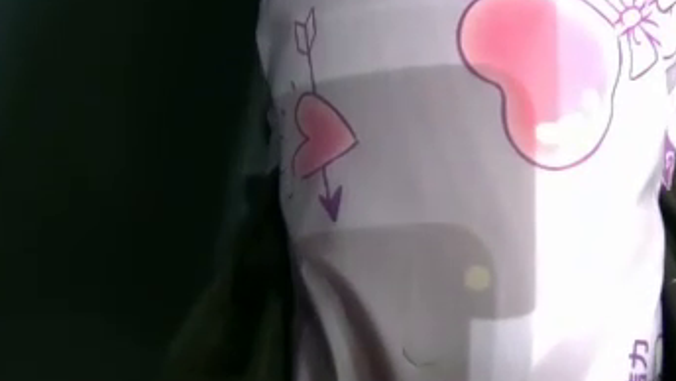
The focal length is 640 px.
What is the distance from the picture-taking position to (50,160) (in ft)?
0.815

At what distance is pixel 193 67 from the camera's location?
0.247 m

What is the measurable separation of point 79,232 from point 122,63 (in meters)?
0.064

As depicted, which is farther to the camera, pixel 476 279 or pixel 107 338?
pixel 107 338

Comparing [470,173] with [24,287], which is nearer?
[470,173]

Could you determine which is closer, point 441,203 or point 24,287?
point 441,203

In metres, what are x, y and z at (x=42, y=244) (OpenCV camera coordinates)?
(-0.106, 0.020, 0.246)

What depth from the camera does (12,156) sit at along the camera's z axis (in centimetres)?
25.0

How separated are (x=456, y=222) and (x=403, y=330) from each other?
0.060ft

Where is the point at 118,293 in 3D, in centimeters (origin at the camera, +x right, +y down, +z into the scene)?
(-7.8, 3.8, 24.1)

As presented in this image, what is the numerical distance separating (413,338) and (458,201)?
22mm

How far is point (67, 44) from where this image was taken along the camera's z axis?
25.2 centimetres

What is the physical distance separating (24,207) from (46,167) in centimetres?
1.6

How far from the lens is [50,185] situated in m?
0.248

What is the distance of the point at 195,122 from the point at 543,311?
17.8 centimetres

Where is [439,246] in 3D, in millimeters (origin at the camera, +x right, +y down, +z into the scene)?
(15, 8, 95)

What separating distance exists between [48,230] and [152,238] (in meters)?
0.038

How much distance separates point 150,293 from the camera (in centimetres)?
24.0

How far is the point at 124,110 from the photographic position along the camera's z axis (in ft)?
0.814

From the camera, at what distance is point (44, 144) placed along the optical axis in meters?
0.249

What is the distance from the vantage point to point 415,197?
95 millimetres
